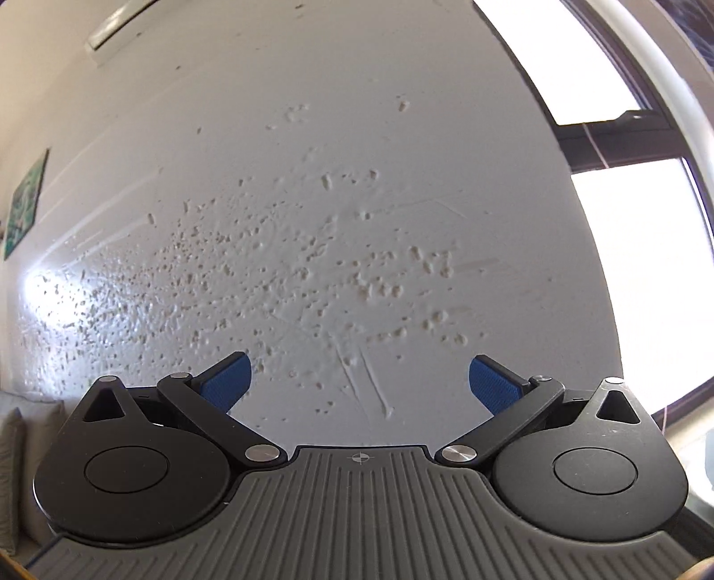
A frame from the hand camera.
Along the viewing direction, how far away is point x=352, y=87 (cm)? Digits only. 58.4
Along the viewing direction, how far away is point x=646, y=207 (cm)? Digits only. 55.0
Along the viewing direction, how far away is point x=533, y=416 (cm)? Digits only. 6.9
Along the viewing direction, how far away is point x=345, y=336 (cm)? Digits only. 51.4
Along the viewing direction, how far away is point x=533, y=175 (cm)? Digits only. 49.4
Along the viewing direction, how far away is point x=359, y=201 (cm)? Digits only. 54.2
